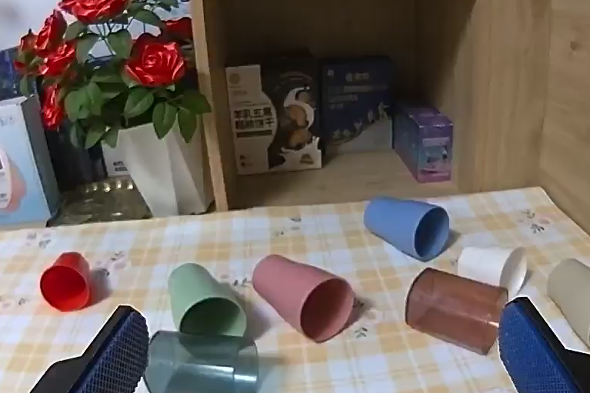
[request] Could a parallel gripper set to 90 mm close around the blue cup near [418, 228]?
[reply] yes
[request] Tell me how long the blue cup near [418, 228] is, end to end. Answer in mm.
[reply] 122
[request] closer to camera: the brown cup near [452, 308] or the blue cup near [418, 228]?
[reply] brown cup
